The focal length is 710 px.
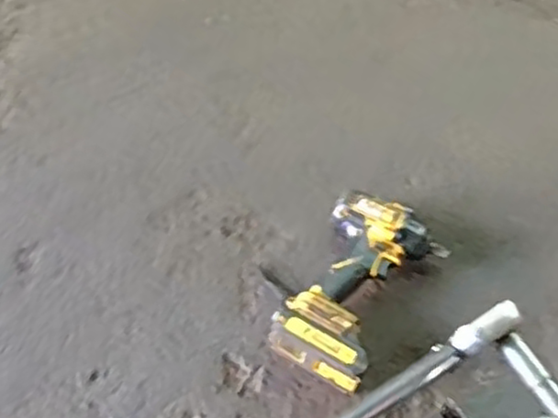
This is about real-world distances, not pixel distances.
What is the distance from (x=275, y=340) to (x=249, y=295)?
3.75 inches

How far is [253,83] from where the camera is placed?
3.532ft

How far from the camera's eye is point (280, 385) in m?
0.852

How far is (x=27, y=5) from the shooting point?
1151 mm

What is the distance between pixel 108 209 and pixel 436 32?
58.5 centimetres

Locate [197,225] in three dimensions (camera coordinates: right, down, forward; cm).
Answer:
(-11.0, 2.2, 96.2)

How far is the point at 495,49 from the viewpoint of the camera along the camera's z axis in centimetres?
109.8

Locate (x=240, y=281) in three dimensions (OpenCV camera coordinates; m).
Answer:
(-0.049, 0.093, 0.912)

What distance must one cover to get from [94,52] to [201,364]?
52.9 cm

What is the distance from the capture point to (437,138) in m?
1.033

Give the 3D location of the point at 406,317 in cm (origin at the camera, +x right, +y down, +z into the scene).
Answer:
(16.0, 13.7, 89.0)

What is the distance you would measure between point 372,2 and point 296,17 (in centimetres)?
13.2

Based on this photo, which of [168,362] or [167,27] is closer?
[168,362]

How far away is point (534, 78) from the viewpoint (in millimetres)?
1060

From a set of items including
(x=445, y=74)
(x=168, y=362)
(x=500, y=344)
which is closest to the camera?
(x=500, y=344)

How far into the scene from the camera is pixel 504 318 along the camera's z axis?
0.513 metres

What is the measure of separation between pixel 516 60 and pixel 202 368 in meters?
0.665

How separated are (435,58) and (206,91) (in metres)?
0.363

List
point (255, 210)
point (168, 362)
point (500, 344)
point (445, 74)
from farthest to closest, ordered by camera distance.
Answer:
point (445, 74) > point (255, 210) > point (168, 362) > point (500, 344)

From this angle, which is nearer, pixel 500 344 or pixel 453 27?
pixel 500 344

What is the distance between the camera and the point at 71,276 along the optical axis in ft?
3.043

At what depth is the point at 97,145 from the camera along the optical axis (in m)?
1.032
